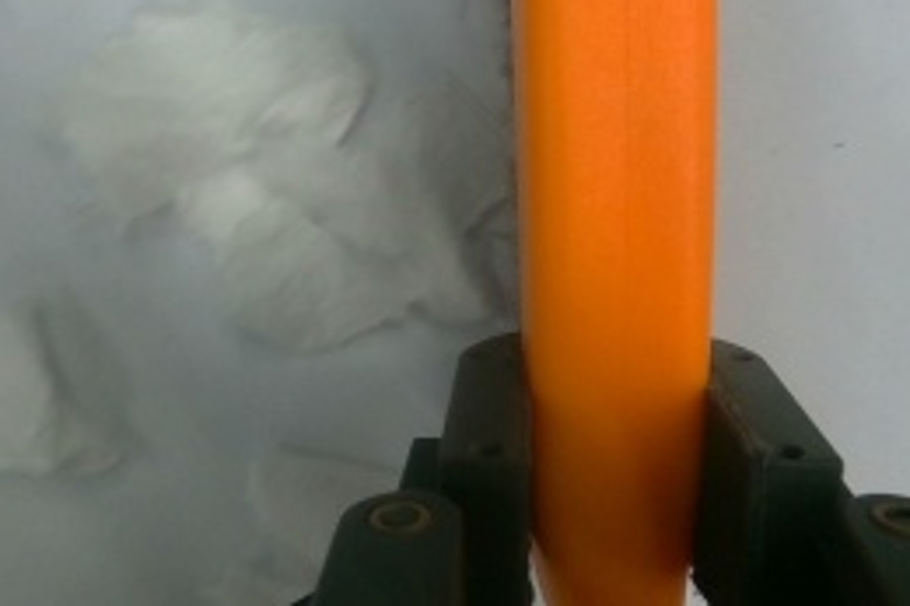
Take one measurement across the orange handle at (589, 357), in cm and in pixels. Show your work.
Physical size ≈ 2.1 cm
Opposite edges: (526, 357), (705, 357)
Size in the image = 705 - 526 = 179 px
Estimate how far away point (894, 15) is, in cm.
17.1
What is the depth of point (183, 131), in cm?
13.9
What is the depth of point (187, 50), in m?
0.138
